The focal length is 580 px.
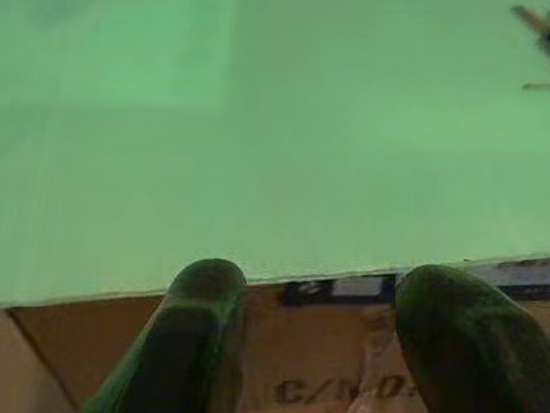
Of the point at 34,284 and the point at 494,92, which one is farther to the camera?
the point at 494,92

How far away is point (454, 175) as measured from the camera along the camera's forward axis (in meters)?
0.200

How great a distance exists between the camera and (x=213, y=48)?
237 millimetres

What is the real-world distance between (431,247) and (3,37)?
0.187 m

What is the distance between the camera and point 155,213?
0.611 feet

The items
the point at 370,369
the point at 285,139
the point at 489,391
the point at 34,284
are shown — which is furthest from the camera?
the point at 370,369

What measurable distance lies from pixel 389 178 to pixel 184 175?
0.227 feet

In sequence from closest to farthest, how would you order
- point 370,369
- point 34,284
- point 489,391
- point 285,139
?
point 489,391 < point 34,284 < point 285,139 < point 370,369

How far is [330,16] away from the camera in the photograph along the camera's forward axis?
0.252 meters

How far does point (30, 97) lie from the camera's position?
0.217 metres

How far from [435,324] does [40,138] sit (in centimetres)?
16.7

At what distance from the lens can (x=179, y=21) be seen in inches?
9.72

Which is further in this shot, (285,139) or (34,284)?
(285,139)

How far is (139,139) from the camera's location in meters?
0.205

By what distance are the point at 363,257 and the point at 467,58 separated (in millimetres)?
108

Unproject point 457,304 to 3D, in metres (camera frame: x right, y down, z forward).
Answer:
(0.025, 0.013, 0.077)

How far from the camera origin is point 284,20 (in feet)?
0.818

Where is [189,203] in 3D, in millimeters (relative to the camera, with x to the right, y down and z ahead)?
(-28, -1, 189)

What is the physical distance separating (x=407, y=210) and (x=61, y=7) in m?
0.171

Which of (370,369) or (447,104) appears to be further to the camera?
(370,369)

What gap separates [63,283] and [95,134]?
0.198ft

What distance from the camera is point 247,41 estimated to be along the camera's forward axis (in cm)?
24.0

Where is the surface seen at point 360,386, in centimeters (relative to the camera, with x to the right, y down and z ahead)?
(6.9, 14.6, 45.9)
